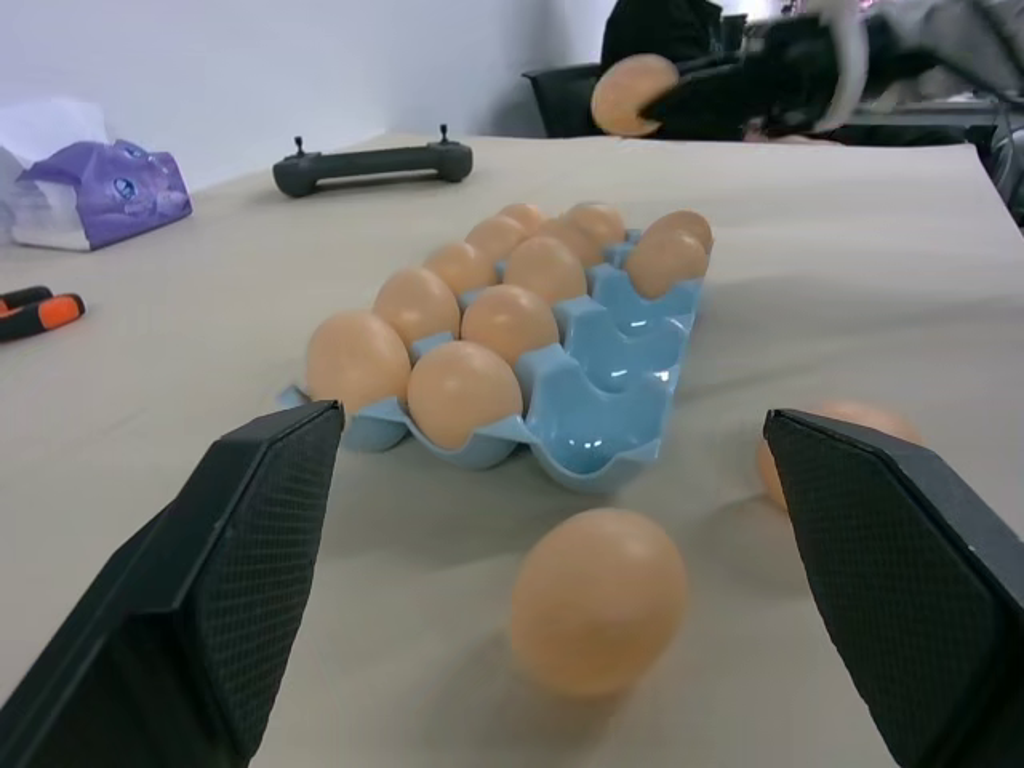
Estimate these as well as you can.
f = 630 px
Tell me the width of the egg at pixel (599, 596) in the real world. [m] Approx. 0.046 m
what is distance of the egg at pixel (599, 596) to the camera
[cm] Approx. 13.7 cm
